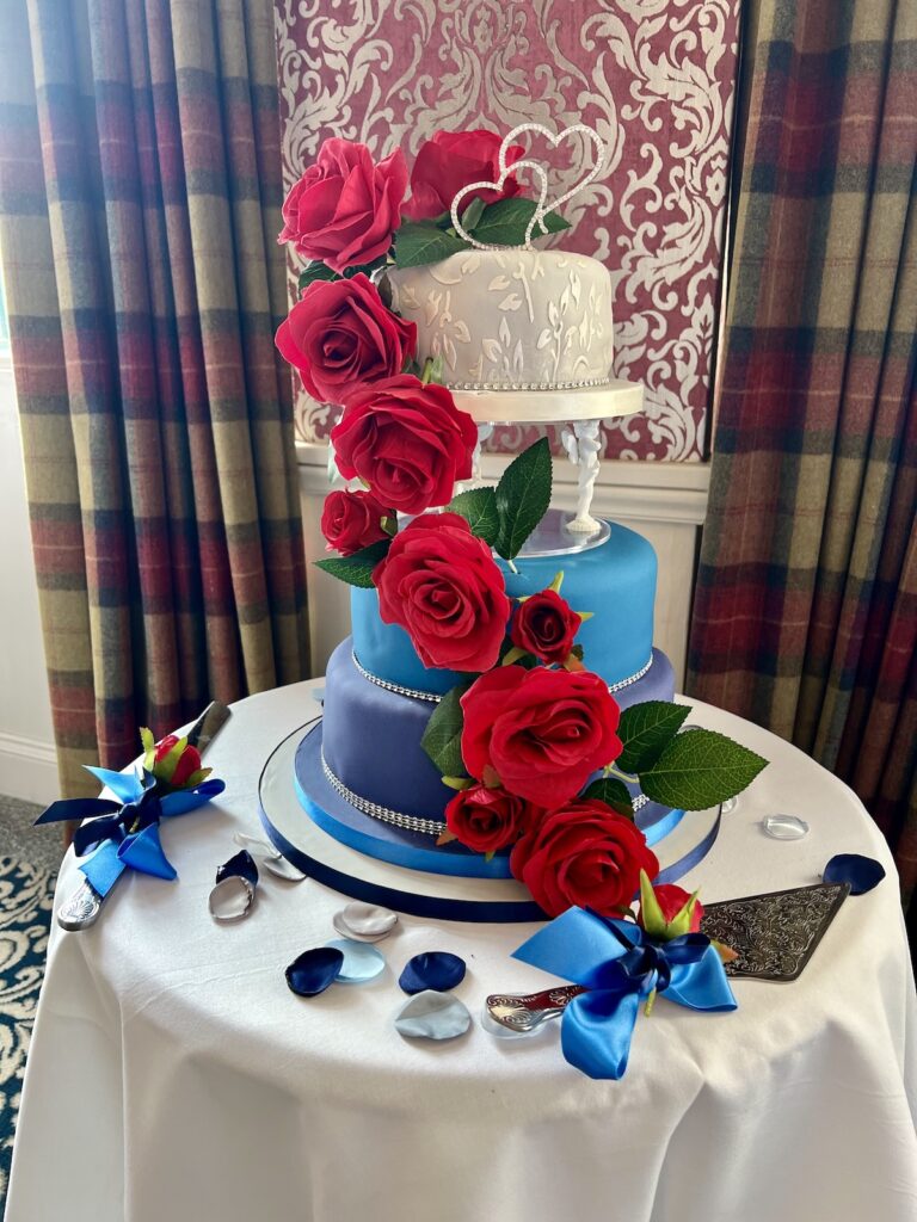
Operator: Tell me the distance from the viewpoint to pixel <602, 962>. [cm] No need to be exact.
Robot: 73 cm.
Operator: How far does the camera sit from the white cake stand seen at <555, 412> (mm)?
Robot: 836 mm.
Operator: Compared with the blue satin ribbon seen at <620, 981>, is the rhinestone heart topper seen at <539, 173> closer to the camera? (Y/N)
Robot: N.
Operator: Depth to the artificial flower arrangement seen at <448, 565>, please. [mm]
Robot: 737 mm.
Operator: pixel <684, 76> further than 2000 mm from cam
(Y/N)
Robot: N.
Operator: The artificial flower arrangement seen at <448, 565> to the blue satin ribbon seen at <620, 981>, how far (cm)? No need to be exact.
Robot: 27 cm.
